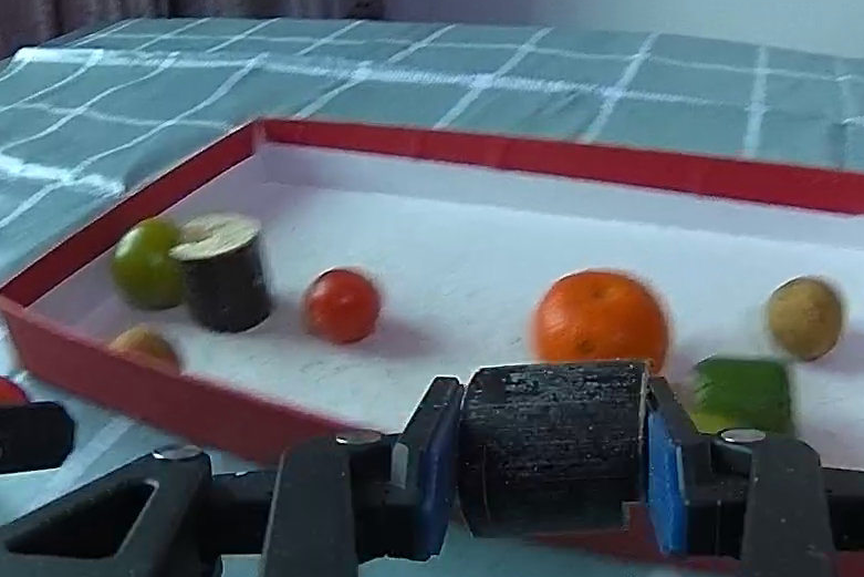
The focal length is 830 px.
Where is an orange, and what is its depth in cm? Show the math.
Position in the image: (591, 313)
Opposite edges: (533, 313), (668, 324)
Span in pixels = √((668 − 533)² + (324 − 313)²) = 135 px
Physical span ≈ 4.4 cm
Distance = focal length × physical span ÷ span in pixels = 830 × 4.4 ÷ 135 = 27.1 cm
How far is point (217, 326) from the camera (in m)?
0.293
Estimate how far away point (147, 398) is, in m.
0.235
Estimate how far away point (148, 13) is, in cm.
104.9
